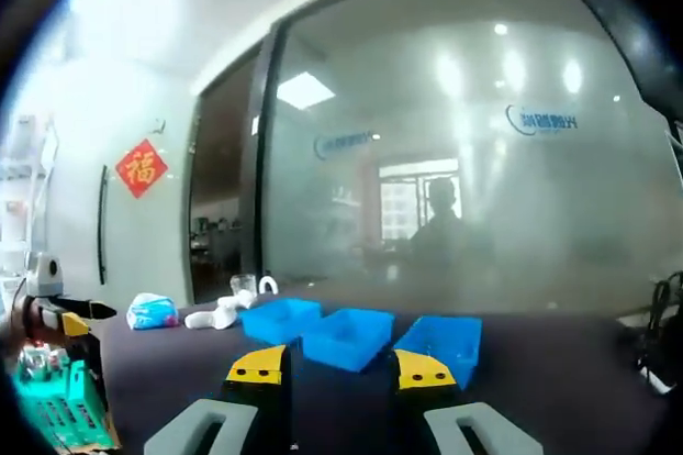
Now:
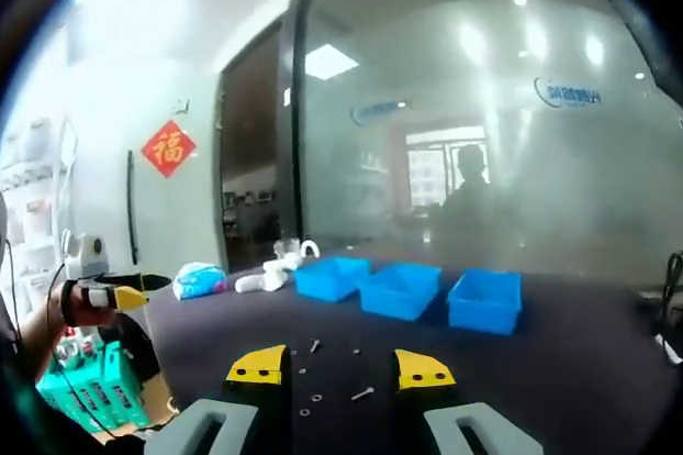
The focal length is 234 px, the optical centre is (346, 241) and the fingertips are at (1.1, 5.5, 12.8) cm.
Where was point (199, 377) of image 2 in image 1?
[147, 412]
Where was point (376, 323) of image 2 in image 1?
[318, 373]
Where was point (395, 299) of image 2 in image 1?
[340, 348]
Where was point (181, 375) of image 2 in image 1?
[129, 409]
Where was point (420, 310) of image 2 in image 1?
[366, 360]
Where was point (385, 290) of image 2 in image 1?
[330, 338]
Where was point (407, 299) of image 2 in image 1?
[353, 348]
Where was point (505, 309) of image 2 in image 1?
[461, 361]
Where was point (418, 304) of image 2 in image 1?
[365, 354]
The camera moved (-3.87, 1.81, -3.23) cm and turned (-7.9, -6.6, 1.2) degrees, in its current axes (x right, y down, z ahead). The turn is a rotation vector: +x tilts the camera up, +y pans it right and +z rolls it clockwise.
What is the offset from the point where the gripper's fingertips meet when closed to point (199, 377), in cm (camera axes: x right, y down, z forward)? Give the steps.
In image 1: (147, 412)
Lens distortion: too large to triangulate
Depth ≈ 21.4 cm
Right of the camera ≈ -18.6 cm
Down from the camera ≈ 17.2 cm
Offset = (right, down, depth) - fingertips = (-18.6, 17.2, 21.4) - (1.1, 5.5, 12.8) = (-19.7, 11.7, 8.6) cm
Between the fingers? no
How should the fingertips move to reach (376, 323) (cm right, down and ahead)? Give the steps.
In image 1: (318, 373)
Lens distortion: too large to triangulate
Depth ≈ 36.7 cm
Right of the camera ≈ 4.9 cm
Down from the camera ≈ 13.5 cm
Offset = (right, down, depth) - fingertips = (4.9, 13.5, 36.7) - (1.1, 5.5, 12.8) = (3.8, 8.0, 23.9) cm
Between the fingers? no
